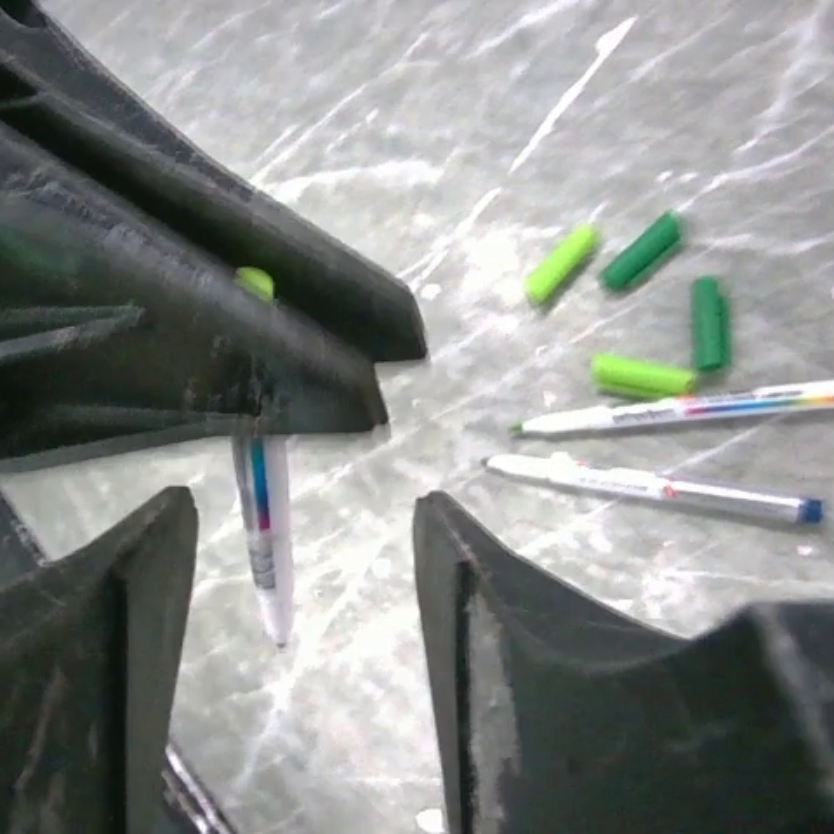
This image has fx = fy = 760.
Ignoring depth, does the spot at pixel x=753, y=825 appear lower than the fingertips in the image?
Yes.
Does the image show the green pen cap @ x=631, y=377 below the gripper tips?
No.
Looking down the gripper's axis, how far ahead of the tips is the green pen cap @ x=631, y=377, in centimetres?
The axial distance from the jaws to the green pen cap @ x=631, y=377 is 13.8 cm.
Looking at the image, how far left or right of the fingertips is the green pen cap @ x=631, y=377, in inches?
For the fingers to line up with the green pen cap @ x=631, y=377, the hand should shift 5.2 in to the right.
